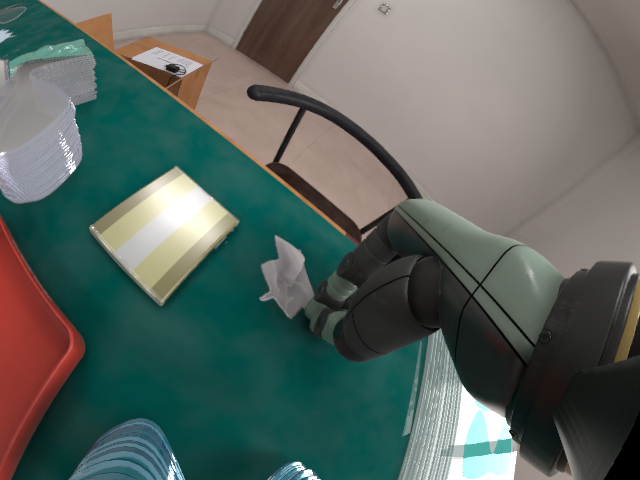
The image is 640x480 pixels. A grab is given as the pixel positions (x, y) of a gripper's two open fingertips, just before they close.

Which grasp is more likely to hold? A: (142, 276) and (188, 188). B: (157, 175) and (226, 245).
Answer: B

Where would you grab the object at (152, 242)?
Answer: [[132, 192], [208, 264]]

